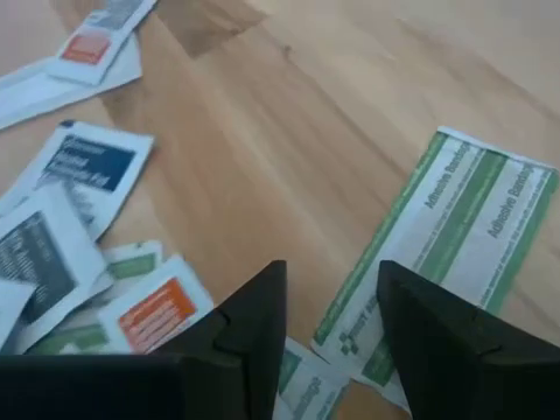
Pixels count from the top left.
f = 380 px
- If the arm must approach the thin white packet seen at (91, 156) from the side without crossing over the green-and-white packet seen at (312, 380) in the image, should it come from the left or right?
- Left.
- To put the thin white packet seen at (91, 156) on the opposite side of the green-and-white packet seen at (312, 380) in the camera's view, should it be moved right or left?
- Right.
